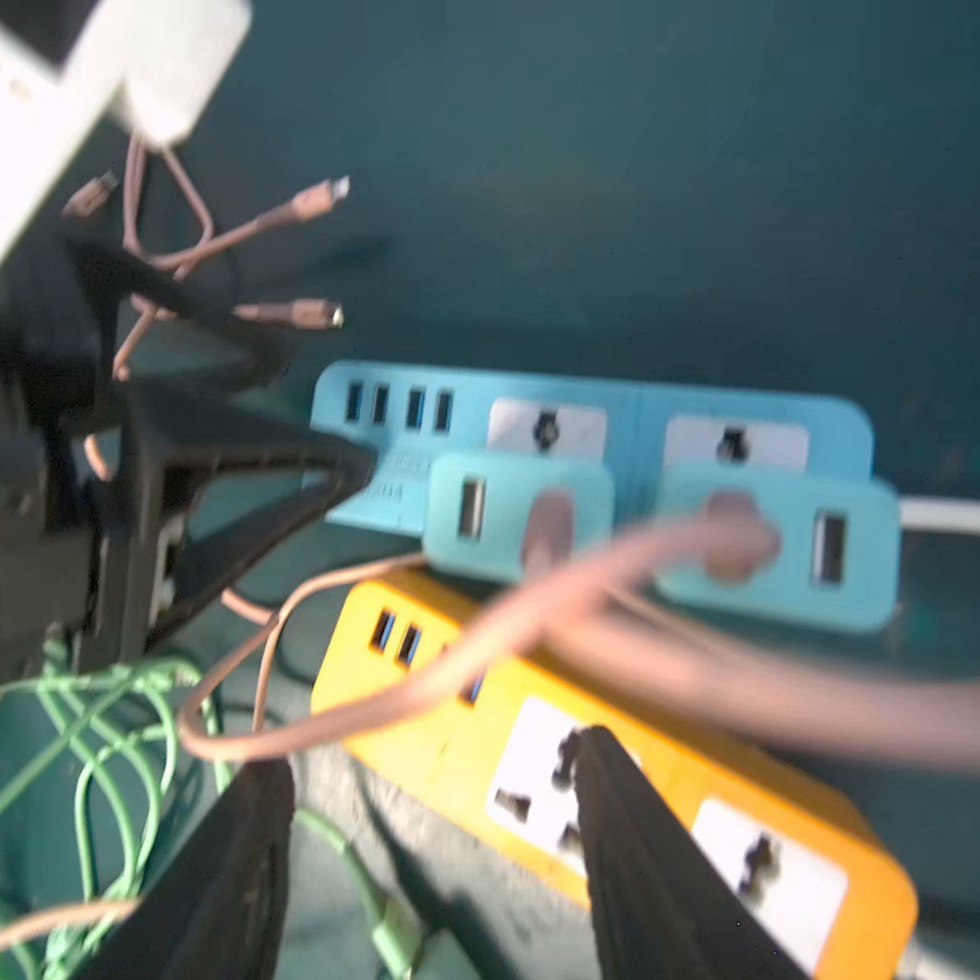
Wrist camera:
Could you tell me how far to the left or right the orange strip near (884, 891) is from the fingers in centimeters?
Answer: 11.0 cm to the right
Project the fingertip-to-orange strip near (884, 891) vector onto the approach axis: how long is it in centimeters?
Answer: 1.3 cm
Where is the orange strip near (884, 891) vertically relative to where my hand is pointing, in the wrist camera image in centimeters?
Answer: 5.7 cm down
